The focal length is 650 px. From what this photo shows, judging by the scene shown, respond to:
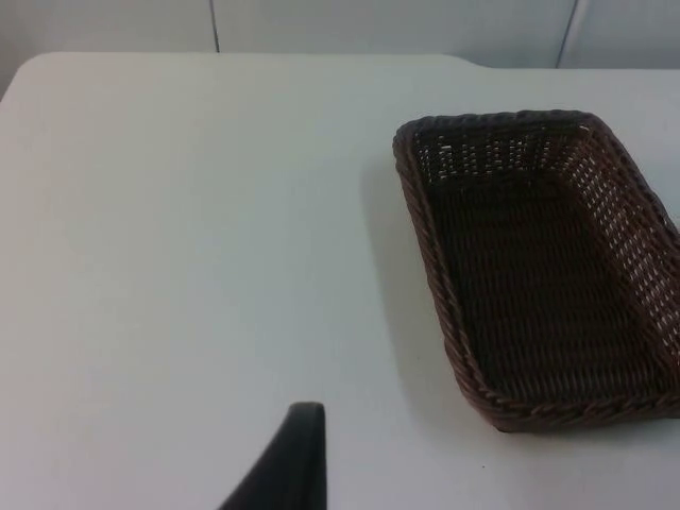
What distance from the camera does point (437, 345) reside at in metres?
0.49

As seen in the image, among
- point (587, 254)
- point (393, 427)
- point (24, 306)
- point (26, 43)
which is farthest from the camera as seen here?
point (26, 43)

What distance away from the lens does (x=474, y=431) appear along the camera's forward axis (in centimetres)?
44.3

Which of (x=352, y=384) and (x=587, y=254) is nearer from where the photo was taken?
(x=352, y=384)

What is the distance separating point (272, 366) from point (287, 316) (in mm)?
46

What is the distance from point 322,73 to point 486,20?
0.631ft

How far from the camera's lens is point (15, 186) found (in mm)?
587

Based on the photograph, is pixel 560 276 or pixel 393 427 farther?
pixel 560 276

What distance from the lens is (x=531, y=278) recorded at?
53.2 cm

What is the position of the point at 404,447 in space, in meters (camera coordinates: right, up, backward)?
(0.040, -0.120, -0.433)

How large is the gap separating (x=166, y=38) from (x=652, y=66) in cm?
57.2

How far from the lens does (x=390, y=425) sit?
17.46 inches

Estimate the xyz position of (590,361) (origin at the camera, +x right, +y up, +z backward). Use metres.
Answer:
(0.180, -0.070, -0.481)

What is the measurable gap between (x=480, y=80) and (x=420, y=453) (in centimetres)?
45.8

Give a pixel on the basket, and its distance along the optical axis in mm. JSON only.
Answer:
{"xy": [536, 266], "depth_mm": 542}

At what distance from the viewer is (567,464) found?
0.43 m

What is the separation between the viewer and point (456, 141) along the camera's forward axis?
574 mm

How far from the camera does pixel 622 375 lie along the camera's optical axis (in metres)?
0.47
